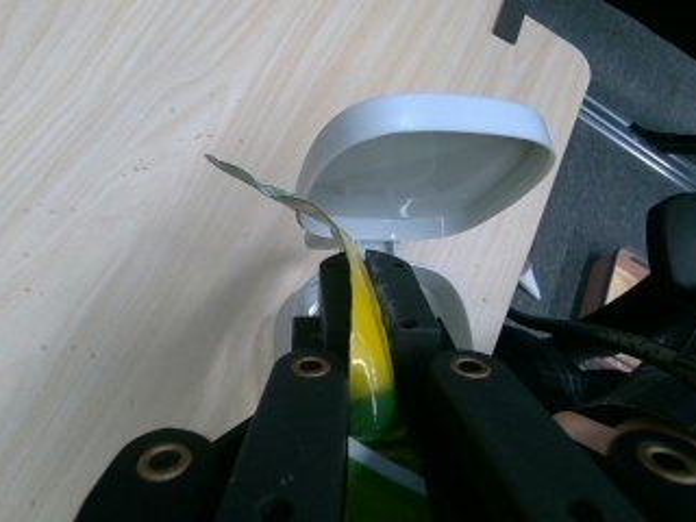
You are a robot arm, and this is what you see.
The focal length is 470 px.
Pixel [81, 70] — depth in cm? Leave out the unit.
28.3

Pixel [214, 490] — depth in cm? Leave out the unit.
5.4

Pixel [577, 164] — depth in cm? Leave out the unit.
126.5

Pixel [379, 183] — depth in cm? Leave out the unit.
16.5

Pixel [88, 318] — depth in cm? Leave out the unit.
24.7

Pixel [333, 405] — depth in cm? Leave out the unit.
6.3

